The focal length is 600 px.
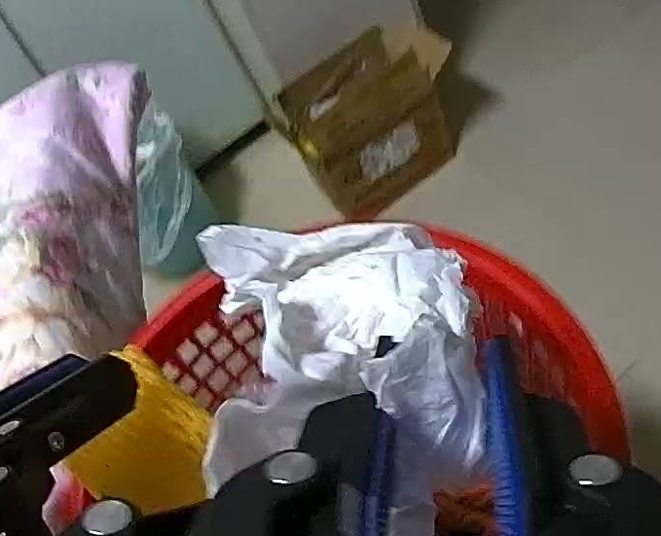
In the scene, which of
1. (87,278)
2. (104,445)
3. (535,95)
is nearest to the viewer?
(104,445)

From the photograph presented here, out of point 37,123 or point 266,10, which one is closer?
point 37,123

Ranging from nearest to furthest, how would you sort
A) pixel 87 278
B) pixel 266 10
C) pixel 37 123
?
1. pixel 87 278
2. pixel 37 123
3. pixel 266 10

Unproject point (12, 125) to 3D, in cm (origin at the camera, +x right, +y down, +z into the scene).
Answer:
(-26.7, -10.7, 43.4)

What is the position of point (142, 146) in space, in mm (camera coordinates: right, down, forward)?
(-369, -224, 1104)

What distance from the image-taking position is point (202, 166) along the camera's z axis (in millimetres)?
1493

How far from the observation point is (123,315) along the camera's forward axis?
1.087 feet

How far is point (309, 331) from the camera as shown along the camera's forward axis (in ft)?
0.400

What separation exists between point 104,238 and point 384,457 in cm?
32.3

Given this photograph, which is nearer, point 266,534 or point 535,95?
point 266,534

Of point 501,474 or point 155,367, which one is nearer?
point 501,474

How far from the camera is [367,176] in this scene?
111.5cm

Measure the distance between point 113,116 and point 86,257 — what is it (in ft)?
0.557

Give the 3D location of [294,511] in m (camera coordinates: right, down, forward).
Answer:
(-0.006, 0.031, 0.073)

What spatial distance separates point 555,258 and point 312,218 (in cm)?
50.8

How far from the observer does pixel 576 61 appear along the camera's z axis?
47.90 inches

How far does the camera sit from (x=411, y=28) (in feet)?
3.642

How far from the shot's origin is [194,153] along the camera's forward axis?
4.605 feet

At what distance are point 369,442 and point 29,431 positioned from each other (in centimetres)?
8.8

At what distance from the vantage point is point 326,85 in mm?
1115

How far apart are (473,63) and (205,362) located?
4.145ft

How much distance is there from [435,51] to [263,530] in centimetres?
108.4

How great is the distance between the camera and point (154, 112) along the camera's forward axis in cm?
115.1
